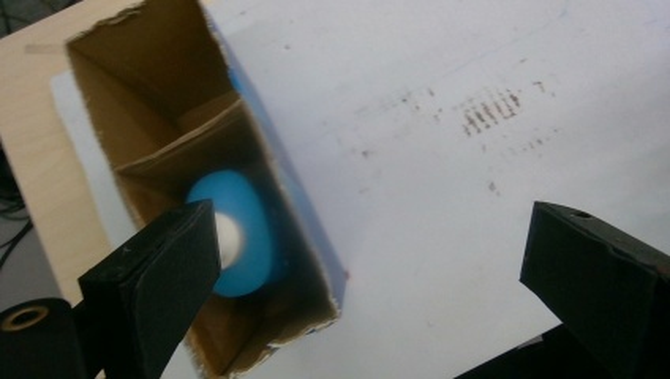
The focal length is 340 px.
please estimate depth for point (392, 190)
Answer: 378 mm or so.
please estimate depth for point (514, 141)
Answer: 380 mm or so.
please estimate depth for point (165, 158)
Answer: 232 mm or so.
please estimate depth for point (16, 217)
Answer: 1046 mm or so.
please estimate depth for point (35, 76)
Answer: 414 mm or so.
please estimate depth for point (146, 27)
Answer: 252 mm or so.
